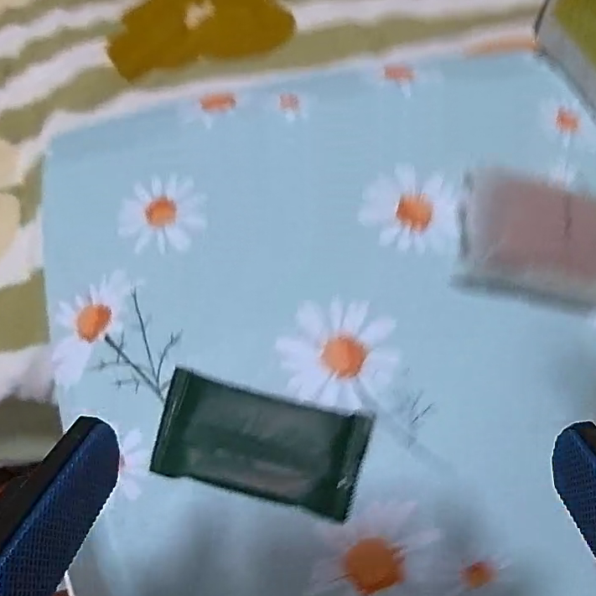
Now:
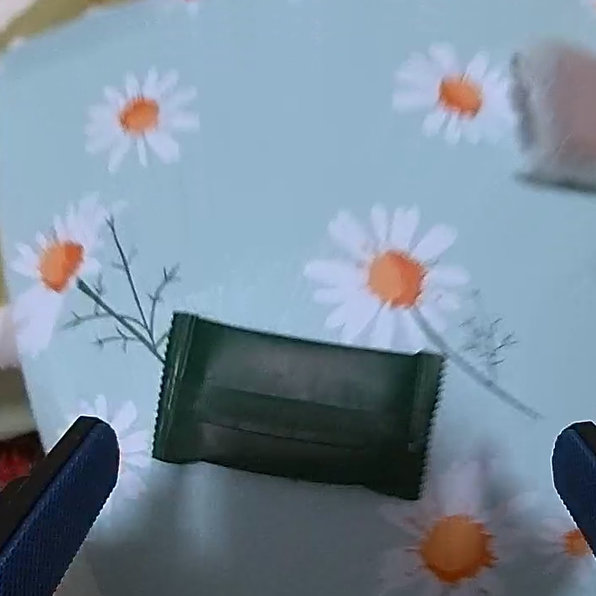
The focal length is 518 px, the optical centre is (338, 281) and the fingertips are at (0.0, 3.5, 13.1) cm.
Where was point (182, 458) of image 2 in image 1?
[171, 473]
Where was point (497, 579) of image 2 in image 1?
[405, 594]
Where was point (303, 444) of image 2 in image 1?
[261, 472]
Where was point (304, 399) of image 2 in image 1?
[265, 439]
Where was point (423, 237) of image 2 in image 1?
[369, 326]
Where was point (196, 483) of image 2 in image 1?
[179, 495]
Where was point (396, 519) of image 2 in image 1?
[327, 537]
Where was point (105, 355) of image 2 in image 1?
[121, 393]
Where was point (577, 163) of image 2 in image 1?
[503, 272]
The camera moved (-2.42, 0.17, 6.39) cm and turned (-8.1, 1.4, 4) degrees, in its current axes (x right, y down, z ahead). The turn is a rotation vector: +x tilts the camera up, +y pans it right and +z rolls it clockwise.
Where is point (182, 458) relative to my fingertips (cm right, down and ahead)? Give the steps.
Match in image 1: (171, 473)
Lens distortion: too large to triangulate
Depth by eye ≈ 16.8 cm
Right of the camera ≈ -5.5 cm
Down from the camera ≈ 6.2 cm
Offset = (right, down, depth) − fingertips = (-5.5, 6.2, 16.8) − (0.0, 3.5, 13.1) = (-5.5, 2.7, 3.7) cm
Between the fingers? no
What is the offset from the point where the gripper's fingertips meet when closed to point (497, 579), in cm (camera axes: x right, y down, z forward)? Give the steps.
Match in image 1: (405, 594)
Lens distortion: too large to triangulate
Depth by eye ≈ 16.3 cm
Right of the camera ≈ 5.9 cm
Down from the camera ≈ 11.1 cm
Offset = (right, down, depth) − fingertips = (5.9, 11.1, 16.3) − (0.0, 3.5, 13.1) = (5.9, 7.6, 3.2) cm
Between the fingers? no
